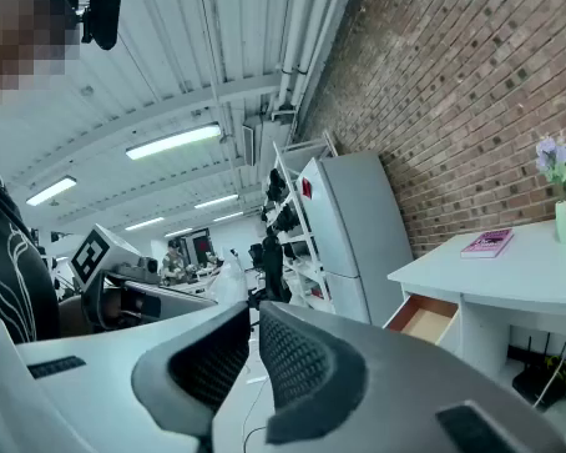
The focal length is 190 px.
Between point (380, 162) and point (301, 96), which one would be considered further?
point (301, 96)

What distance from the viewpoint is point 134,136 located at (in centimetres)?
189.2

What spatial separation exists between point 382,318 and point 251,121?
2.751 metres

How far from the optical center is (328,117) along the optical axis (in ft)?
6.480

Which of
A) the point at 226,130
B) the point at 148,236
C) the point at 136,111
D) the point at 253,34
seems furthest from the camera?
the point at 148,236

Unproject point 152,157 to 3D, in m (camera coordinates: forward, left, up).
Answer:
(2.533, 2.166, 1.132)

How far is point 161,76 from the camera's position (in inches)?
52.75

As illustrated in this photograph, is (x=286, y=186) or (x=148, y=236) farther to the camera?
(x=148, y=236)

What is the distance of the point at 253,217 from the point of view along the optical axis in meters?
4.169

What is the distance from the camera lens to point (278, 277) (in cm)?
230.8

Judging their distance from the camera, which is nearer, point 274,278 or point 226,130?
point 274,278

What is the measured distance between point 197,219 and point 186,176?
110.4 cm

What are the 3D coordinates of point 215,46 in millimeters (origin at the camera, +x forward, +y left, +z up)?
(1291, 612, 1784)

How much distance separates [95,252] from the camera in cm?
14.4

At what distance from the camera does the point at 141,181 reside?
3036mm

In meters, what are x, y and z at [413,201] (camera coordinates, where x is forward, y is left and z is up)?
(1.340, -1.017, 0.171)

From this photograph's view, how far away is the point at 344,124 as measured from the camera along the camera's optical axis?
5.803ft

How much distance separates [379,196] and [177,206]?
426.4 cm

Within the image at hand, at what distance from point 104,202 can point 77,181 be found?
1.052 m

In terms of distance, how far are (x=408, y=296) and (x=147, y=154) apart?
2.894 metres

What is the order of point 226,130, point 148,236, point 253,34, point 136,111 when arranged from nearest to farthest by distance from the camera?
point 253,34 < point 136,111 < point 226,130 < point 148,236

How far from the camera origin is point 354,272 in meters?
1.307

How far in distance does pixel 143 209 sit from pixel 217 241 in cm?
205.3
